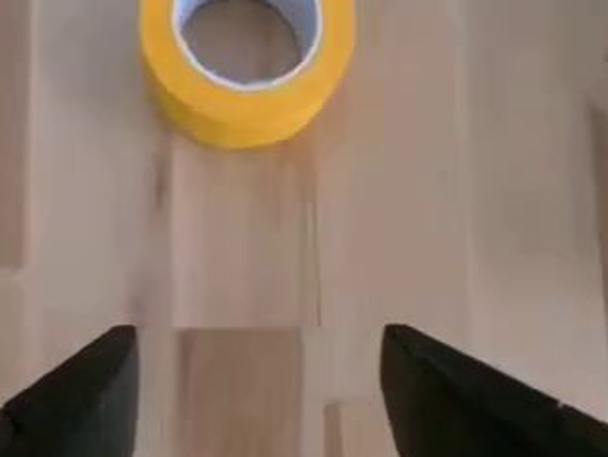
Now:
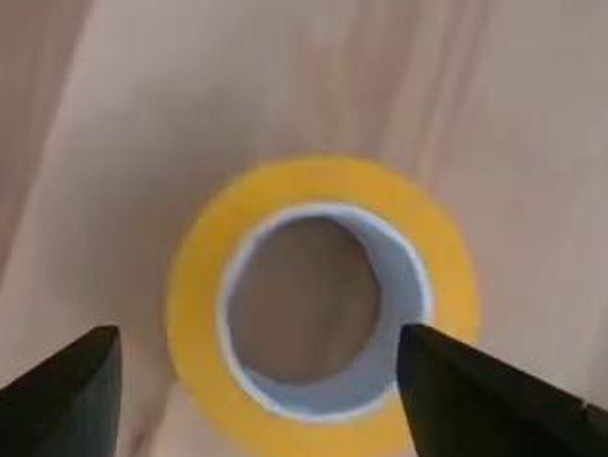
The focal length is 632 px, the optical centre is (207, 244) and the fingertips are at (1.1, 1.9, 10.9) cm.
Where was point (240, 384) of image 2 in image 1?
[208, 77]
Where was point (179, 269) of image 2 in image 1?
[142, 15]
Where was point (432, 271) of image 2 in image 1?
out of view
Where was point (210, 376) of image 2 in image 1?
[188, 82]
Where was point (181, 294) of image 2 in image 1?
[149, 35]
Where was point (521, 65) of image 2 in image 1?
out of view
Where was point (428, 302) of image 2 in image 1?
[318, 6]
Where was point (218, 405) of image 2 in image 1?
[205, 100]
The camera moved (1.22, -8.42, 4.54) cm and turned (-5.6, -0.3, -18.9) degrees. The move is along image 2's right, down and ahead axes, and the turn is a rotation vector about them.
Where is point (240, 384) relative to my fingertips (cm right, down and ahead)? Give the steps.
In image 1: (208, 77)
Lens distortion: small
With the camera's turn undone = (208, 77) rotated by (5.6, 0.3, 18.9) degrees = (277, 20)
Disparity in y = 20 - 384 = -364 px
Pixels from centre = 20 - 244 = -224 px
Depth = (focal length · move down - pixels from centre · move ahead) / disparity = (632 · (-8.42) - (-224) · 4.54) / (-364) = (-5321.44 - (-1016.96)) / (-364) = -4304.48 / (-364) = 11.8 cm
Right of the camera = (x - centre x) · depth / focal length = (240 - 207) · 11.8 / 632 = 0.6 cm
Down from the camera = (y - centre y) · depth / focal length = (384 - 244) · 11.8 / 632 = 2.6 cm
From the fingertips = (right, down, depth) - fingertips = (0.6, 2.6, 11.8) - (1.1, 1.9, 10.9) = (-0.5, 0.7, 0.9) cm
Would closing now pinch that exact spot? maybe
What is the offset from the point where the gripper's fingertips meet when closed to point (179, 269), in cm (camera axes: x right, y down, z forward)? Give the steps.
In image 1: (142, 15)
Lens distortion: small
With the camera's turn undone = (142, 15) rotated by (5.6, 0.3, 18.9) degrees = (234, -65)
Disparity in y = -65 - 269 = -334 px
Pixels from centre = -65 - 244 = -309 px
Depth = (focal length · move down - pixels from centre · move ahead) / disparity = (632 · (-8.42) - (-309) · 4.54) / (-334) = (-5321.44 - (-1402.86)) / (-334) = -3918.58 / (-334) = 11.7 cm
Right of the camera = (x - centre x) · depth / focal length = (179 - 207) · 11.7 / 632 = -0.5 cm
Down from the camera = (y - centre y) · depth / focal length = (269 - 244) · 11.7 / 632 = 0.5 cm
From the fingertips = (right, down, depth) - fingertips = (-0.5, 0.5, 11.7) - (1.1, 1.9, 10.9) = (-1.6, -1.4, 0.8) cm
Would closing now pinch that exact spot? maybe
